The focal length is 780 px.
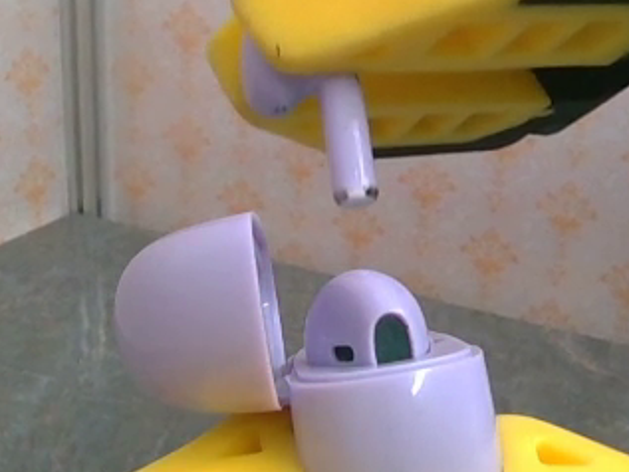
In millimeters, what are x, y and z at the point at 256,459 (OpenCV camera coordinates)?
(-6, 23, 85)

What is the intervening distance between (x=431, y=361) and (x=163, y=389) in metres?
0.029

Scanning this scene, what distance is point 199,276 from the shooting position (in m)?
0.084

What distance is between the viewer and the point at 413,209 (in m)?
0.796

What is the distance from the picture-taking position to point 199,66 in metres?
0.851

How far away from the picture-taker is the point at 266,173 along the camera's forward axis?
0.858 metres

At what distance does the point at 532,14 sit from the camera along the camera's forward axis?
0.332ft

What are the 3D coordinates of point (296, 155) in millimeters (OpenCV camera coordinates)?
(-18, -86, 835)

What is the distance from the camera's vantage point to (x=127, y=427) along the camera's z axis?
22.18 inches

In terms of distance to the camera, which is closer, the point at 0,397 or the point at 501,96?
the point at 501,96

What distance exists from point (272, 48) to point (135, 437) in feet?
1.612

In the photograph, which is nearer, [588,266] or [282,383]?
[282,383]

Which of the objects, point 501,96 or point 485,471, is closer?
point 485,471

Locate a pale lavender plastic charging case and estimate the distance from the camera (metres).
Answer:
(391, 453), 0.076 metres

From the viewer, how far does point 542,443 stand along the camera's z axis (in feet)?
0.284

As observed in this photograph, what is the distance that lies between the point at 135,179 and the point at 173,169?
5.6 centimetres

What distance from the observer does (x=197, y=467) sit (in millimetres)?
84

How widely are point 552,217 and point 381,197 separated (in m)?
0.176
